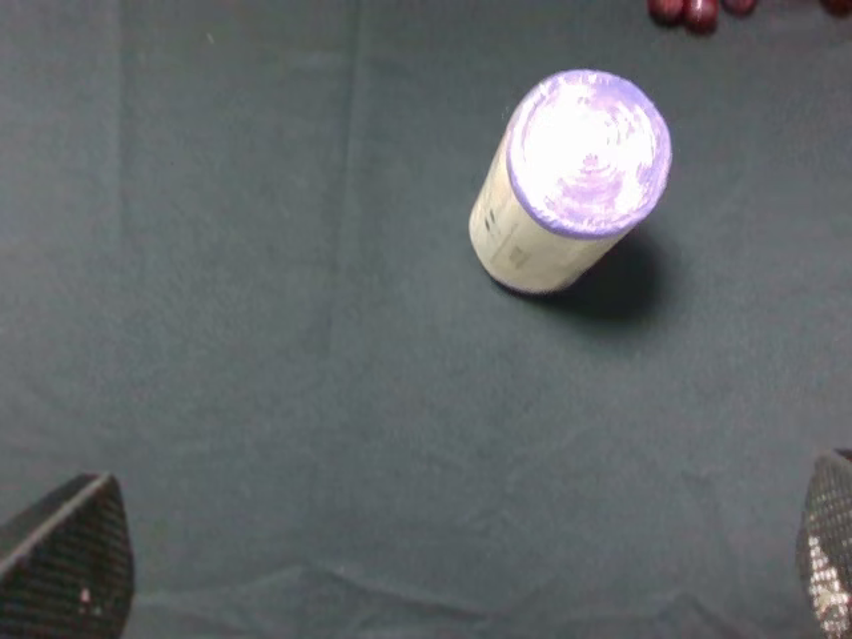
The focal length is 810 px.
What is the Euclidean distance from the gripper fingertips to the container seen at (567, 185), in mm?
199
